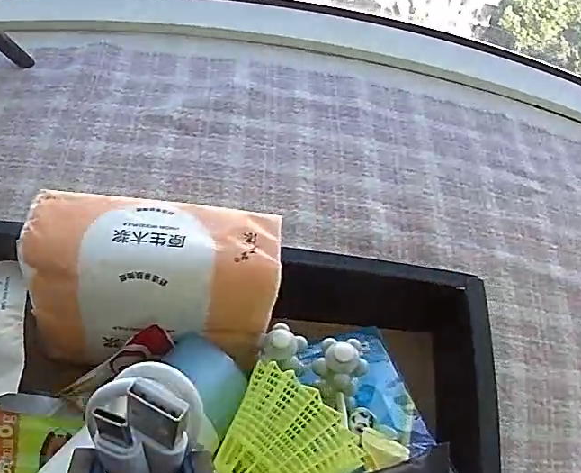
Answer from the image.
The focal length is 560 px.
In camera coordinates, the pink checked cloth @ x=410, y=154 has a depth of 41.1 cm.
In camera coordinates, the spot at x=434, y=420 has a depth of 29.1 cm.
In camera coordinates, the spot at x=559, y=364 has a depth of 33.2 cm.
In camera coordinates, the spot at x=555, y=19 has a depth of 45.5 cm.
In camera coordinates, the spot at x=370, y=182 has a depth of 38.6 cm.
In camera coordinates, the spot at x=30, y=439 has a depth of 19.8 cm.
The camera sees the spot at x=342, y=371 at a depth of 22.8 cm.
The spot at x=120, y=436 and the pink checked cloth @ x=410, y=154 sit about 34.5 cm from each other.
